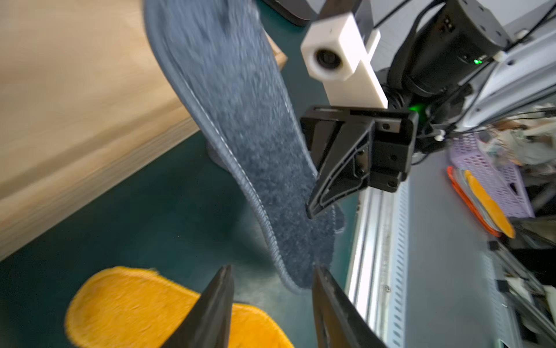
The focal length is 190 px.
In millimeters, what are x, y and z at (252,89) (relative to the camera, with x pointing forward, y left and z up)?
(110, 13, 41)

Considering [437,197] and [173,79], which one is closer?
[173,79]

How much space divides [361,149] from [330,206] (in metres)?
0.057

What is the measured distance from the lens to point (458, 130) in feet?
0.834

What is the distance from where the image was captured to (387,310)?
0.323m

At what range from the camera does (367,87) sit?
17.1cm

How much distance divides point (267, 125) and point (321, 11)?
0.098 m

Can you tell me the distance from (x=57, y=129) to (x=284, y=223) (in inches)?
9.54

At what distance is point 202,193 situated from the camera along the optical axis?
246 millimetres

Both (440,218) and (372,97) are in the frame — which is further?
(440,218)

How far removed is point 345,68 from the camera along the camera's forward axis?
142 millimetres

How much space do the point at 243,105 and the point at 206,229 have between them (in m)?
0.175

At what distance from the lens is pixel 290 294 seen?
0.838 feet

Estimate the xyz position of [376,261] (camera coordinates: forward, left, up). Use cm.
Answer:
(34.9, -18.2, -15.8)

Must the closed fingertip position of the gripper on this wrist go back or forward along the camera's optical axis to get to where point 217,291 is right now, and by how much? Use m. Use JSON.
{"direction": "back", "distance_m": 0.021}

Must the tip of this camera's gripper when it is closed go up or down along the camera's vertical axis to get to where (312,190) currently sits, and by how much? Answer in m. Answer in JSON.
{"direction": "up", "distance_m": 0.033}

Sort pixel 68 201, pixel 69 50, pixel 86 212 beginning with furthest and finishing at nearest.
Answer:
1. pixel 69 50
2. pixel 86 212
3. pixel 68 201

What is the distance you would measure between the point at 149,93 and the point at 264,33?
212 mm

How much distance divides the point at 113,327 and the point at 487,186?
991mm

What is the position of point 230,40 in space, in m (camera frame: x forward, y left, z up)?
(0.096, 0.022, 0.059)

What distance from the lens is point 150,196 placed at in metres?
0.218

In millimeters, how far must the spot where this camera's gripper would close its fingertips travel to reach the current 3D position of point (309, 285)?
98

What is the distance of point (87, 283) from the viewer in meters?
0.170

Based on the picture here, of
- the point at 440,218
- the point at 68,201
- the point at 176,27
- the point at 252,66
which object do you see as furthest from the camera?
the point at 440,218

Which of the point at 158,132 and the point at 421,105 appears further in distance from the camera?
the point at 421,105

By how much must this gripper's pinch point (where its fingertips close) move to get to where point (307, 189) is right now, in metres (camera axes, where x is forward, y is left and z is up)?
(0.064, -0.026, 0.034)

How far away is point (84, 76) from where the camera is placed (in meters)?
0.222
